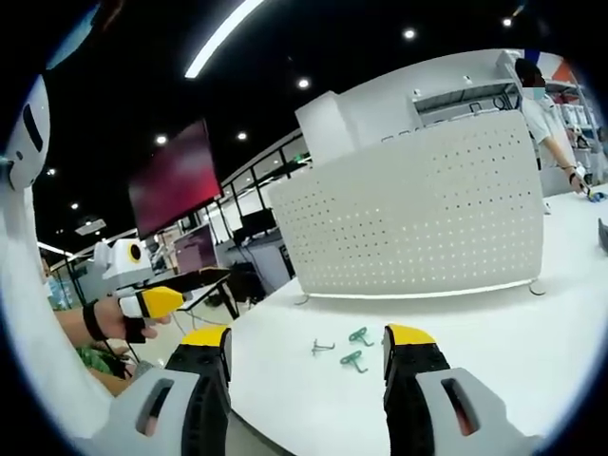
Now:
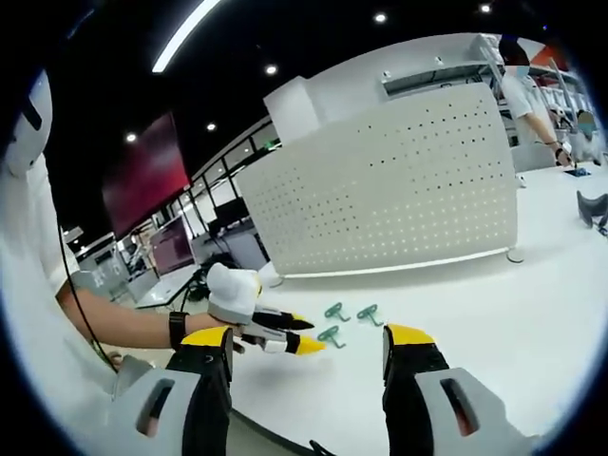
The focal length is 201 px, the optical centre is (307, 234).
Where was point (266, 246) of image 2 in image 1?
[293, 263]
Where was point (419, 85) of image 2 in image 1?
[448, 104]
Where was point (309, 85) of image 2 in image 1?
[340, 100]
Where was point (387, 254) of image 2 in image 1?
[415, 280]
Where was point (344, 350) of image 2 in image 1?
[366, 374]
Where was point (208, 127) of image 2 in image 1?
[239, 136]
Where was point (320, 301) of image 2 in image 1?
[345, 324]
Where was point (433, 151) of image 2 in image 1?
[468, 180]
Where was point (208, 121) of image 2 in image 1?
[239, 129]
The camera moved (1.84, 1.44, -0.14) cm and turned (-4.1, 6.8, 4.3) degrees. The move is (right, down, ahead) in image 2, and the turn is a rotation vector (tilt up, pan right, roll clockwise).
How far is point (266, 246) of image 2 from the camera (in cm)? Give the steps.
In image 1: (293, 263)
Lens distortion: small
With the camera's turn undone = (293, 263) rotated by (4.1, -6.8, -4.3) degrees = (271, 251)
Parallax in x = 271 - 266 = 5 px, too small to triangulate
Depth by eye: about 64.1 cm
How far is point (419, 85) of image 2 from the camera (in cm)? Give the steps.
In image 1: (448, 104)
Lens distortion: too large to triangulate
Depth by eye: about 166.3 cm
